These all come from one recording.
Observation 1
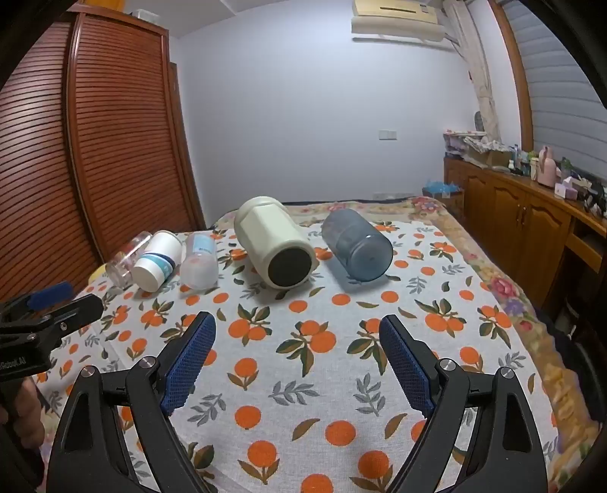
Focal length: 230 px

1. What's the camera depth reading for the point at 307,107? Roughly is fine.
1.8 meters
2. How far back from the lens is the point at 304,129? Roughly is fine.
1.9 meters
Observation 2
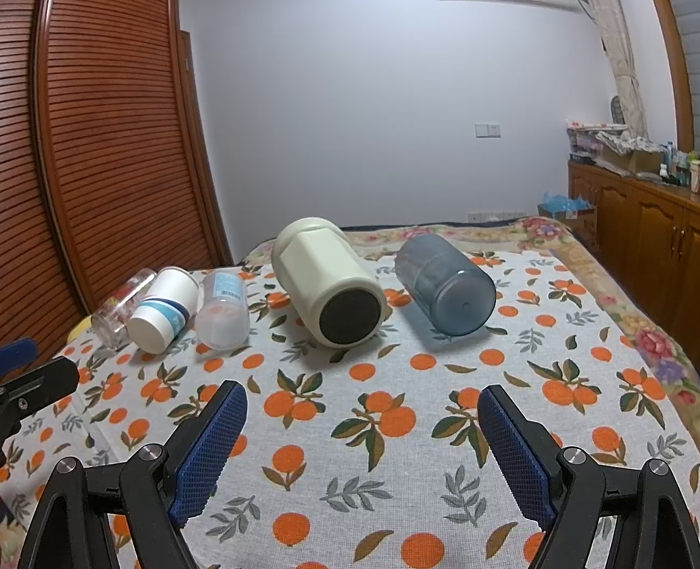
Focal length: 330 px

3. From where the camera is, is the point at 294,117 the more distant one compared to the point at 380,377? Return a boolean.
true
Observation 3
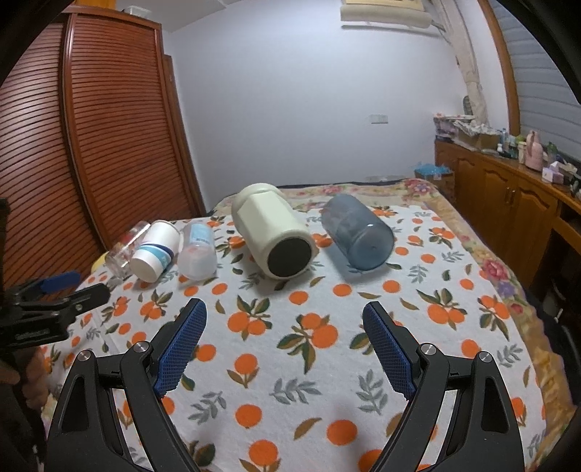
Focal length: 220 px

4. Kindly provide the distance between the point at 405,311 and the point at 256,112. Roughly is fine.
2.2 meters
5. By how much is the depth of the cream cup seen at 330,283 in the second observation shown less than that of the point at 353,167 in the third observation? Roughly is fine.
1.8 meters
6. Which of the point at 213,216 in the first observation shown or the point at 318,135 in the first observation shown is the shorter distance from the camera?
the point at 318,135 in the first observation shown
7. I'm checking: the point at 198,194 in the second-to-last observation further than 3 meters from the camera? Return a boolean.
false
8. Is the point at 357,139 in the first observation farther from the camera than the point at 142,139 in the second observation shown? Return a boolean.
true
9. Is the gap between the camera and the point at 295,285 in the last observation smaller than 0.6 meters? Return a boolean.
true
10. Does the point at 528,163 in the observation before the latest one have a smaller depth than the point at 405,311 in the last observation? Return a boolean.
false
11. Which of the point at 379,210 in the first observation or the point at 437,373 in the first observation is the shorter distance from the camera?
the point at 437,373 in the first observation
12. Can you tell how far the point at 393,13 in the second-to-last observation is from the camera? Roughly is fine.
1.6 meters
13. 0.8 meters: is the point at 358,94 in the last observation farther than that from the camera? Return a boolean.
true
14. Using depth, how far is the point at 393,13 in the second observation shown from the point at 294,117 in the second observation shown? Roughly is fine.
1.0 meters
